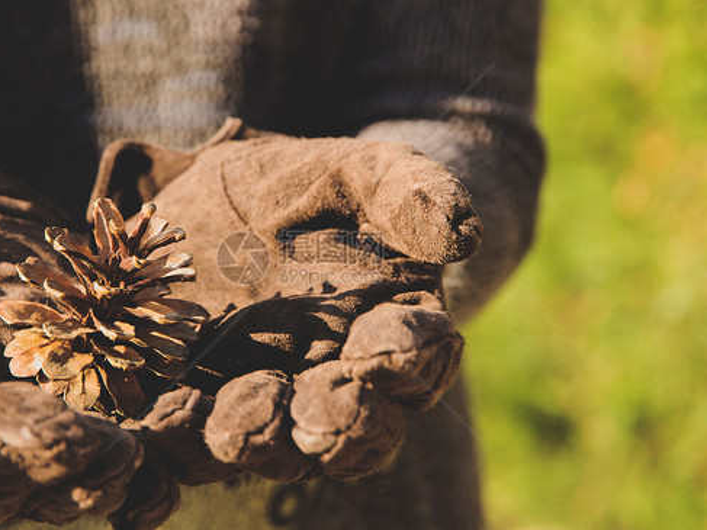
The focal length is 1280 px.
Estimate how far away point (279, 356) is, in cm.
47.4
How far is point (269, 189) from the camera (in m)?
0.519
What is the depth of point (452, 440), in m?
0.662
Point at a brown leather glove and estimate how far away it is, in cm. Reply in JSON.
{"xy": [320, 305], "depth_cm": 47.7}
